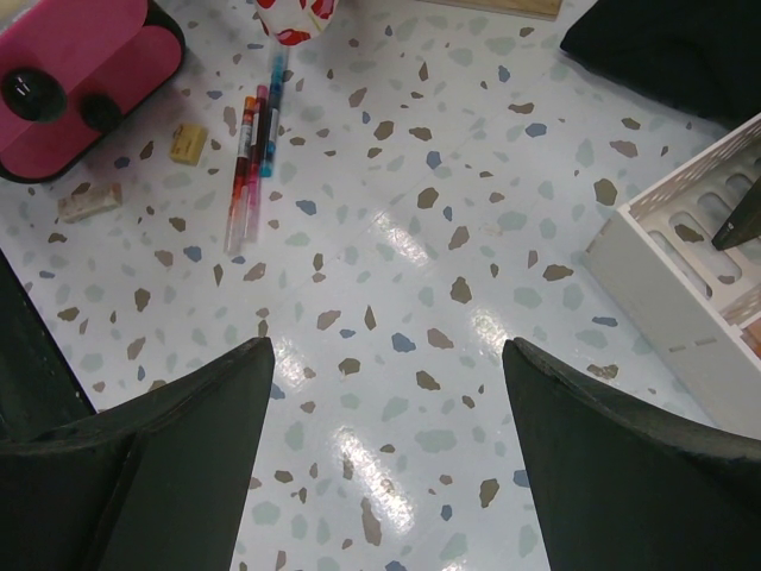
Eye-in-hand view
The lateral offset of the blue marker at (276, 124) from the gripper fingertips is 0.096 m to the left.
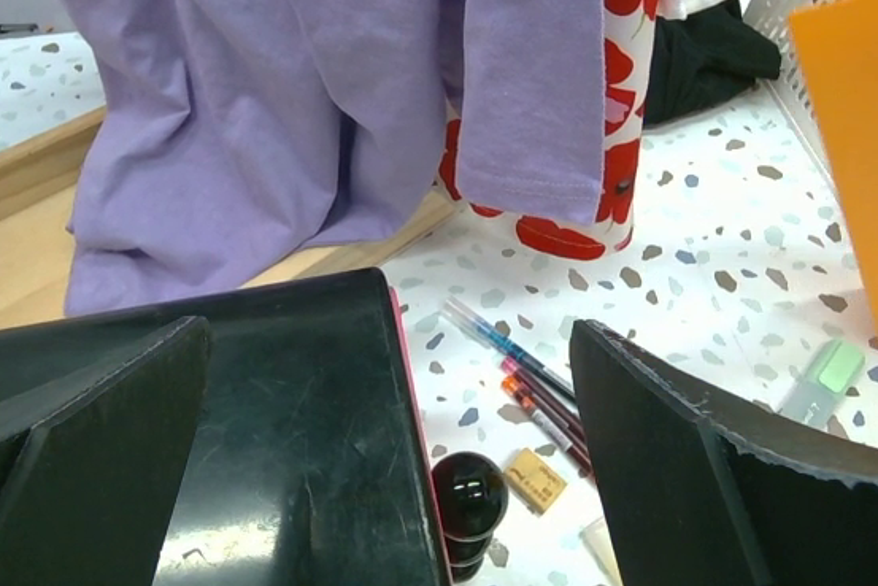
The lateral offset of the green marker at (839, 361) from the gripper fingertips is 0.286 m to the right.
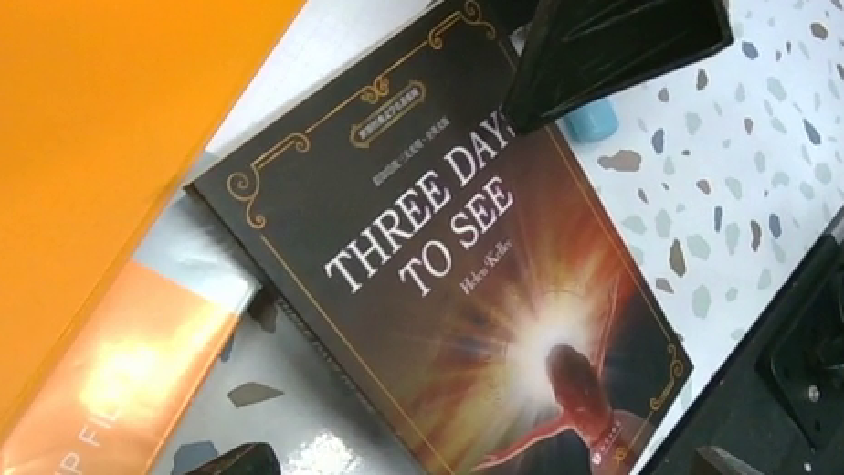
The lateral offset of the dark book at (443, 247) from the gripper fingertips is 0.020 m to the left.
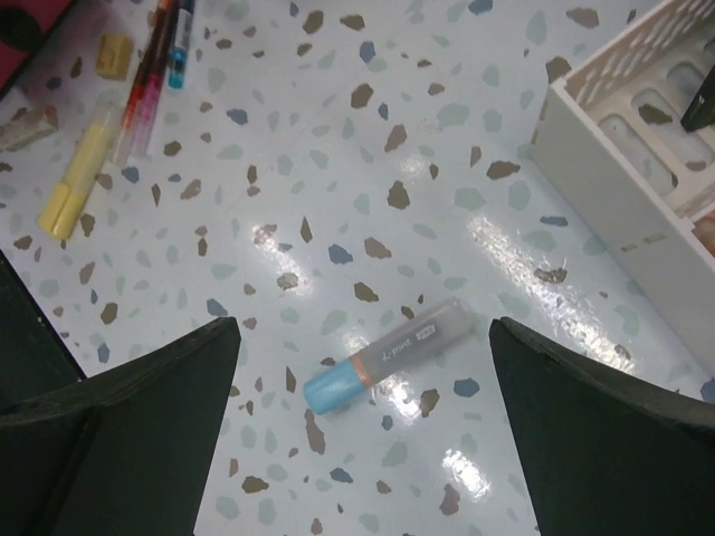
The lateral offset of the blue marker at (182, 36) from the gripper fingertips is 0.144 m to the left.
